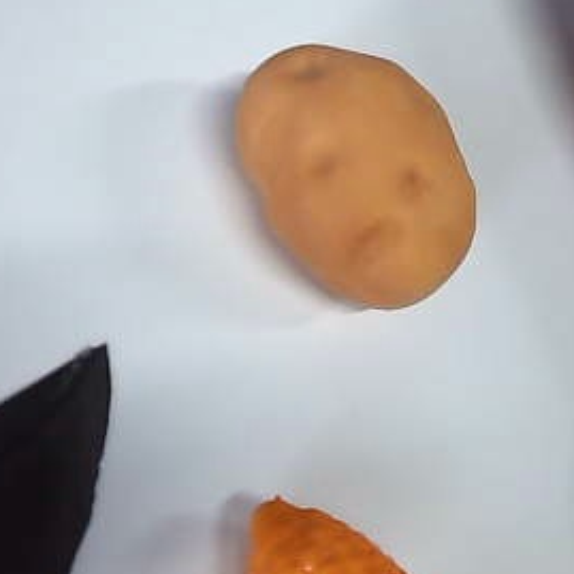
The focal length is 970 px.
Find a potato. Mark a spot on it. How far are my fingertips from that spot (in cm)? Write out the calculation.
Where the fingertips would meet: pixel (361, 376), depth ≈ 13.3 cm
Potato: pixel (357, 178), depth ≈ 29.1 cm
Forward = object depth − fingertip depth = 29.1 − 13.3 = 15.8 cm
Right of the fingertips ≈ -0.1 cm
Down from the fingertips ≈ -2.8 cm
Distance = √(forward² + right² + down²) = √(15.8² + (-0.1)² + (-2.8)²) = 16.0 cm
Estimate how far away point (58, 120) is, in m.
0.330
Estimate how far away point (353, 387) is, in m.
0.324
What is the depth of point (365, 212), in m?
0.287
